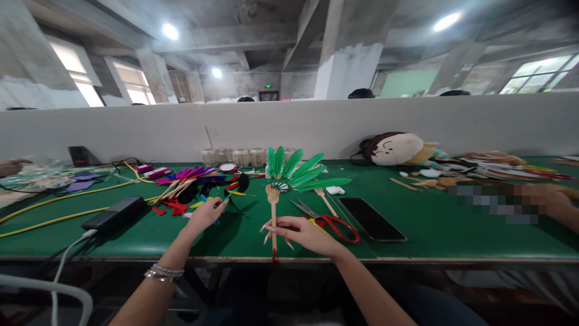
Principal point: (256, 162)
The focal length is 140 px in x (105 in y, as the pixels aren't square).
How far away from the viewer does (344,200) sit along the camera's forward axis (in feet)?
1.485

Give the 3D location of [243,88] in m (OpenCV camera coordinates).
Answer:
(-0.611, -4.584, 6.663)

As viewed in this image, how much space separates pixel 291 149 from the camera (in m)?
0.725

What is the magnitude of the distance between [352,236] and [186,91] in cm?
836.3

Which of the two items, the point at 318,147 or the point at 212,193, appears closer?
the point at 212,193

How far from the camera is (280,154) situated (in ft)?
0.968

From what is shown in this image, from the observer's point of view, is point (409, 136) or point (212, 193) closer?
point (212, 193)

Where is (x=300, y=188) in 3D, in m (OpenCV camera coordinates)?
(0.084, 0.066, 0.273)

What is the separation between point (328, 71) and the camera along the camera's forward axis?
169.2 cm

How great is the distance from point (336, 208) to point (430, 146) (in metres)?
0.643

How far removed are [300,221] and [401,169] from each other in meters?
0.733

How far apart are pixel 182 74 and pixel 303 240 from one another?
25.759ft

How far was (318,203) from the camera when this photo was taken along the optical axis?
447 mm

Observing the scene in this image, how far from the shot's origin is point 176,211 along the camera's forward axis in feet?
1.414

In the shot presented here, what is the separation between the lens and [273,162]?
0.299 metres

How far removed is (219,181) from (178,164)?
16.64 inches

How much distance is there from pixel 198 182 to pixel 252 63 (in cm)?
660.4

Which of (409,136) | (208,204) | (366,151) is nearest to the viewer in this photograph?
(208,204)

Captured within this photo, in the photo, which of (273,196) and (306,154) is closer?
(273,196)

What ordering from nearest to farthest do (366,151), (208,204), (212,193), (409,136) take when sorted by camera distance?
(208,204)
(212,193)
(409,136)
(366,151)

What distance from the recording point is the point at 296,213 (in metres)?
0.403

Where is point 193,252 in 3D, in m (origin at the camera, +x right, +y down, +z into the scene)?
(-0.137, 0.256, 0.306)

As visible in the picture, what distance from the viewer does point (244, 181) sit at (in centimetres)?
59.0
